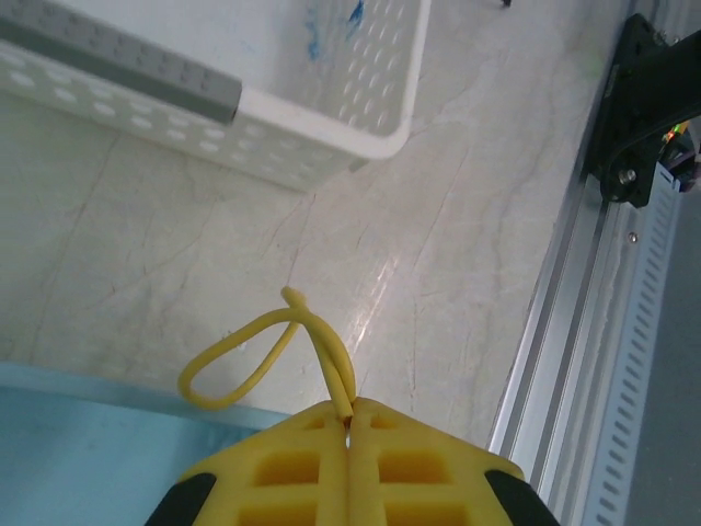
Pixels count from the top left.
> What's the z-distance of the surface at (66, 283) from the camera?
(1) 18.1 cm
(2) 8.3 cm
1
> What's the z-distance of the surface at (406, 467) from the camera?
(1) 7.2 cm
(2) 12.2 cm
1
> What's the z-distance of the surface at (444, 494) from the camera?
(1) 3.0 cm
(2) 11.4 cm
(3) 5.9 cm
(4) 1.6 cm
3
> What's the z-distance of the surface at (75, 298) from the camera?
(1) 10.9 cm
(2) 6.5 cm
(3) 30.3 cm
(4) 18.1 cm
4
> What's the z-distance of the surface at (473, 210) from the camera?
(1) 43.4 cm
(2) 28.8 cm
2
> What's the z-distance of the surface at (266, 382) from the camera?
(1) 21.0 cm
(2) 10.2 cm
1
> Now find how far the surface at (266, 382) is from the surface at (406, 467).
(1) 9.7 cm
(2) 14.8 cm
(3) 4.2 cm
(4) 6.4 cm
2
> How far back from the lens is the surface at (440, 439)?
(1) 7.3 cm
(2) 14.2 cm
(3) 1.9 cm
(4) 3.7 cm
1
